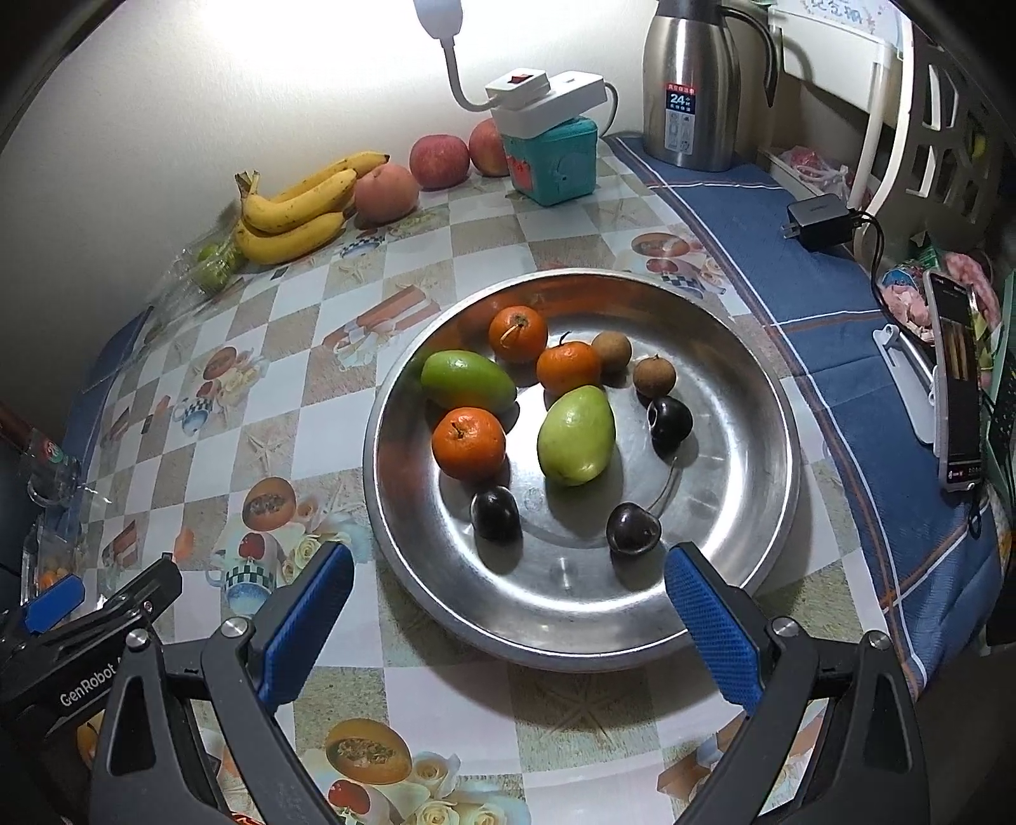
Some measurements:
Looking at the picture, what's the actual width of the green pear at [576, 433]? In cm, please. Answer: 3.8 cm
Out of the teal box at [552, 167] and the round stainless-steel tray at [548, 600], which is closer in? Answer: the round stainless-steel tray
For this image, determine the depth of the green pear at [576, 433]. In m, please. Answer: 0.184 m
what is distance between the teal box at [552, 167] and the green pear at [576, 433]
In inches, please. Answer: 11.0 in
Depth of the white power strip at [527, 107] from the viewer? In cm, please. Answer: 24.1 cm
